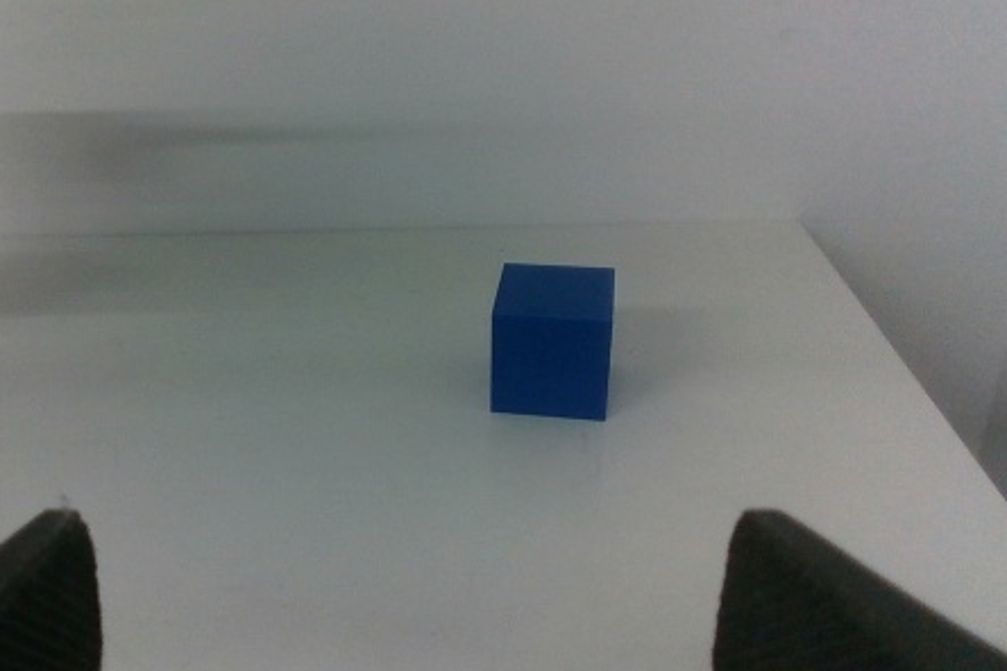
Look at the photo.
the blue cube at (552,316) - width: 4.9 cm
